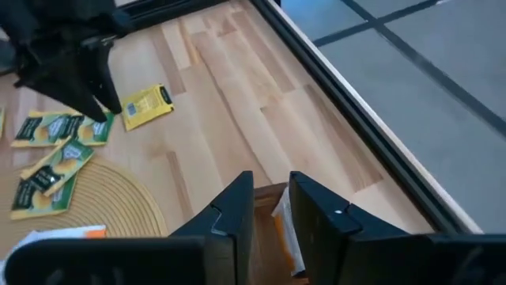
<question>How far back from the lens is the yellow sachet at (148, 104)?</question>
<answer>0.394 meters</answer>
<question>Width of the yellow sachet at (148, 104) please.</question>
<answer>0.075 meters</answer>
